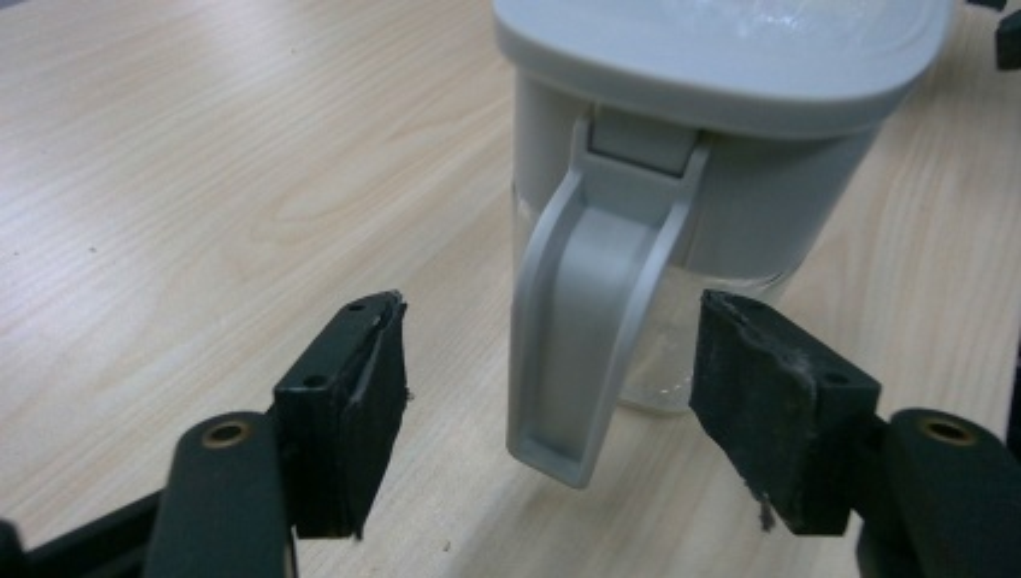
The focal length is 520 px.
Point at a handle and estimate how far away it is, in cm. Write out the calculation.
Pixel: (608, 234)
Edge pixels: (522, 267), (643, 313)
Span in pixels = sqrt((643 - 522)^2 + (313 - 267)^2) = 129 px
Physical span ≈ 2.2 cm
Depth = focal length * physical span / span in pixels = 520 * 2.2 / 129 = 8.9 cm
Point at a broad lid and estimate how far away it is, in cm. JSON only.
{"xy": [795, 68], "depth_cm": 7.5}
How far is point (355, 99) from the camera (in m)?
0.284
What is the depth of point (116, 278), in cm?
20.3
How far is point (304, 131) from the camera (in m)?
0.266
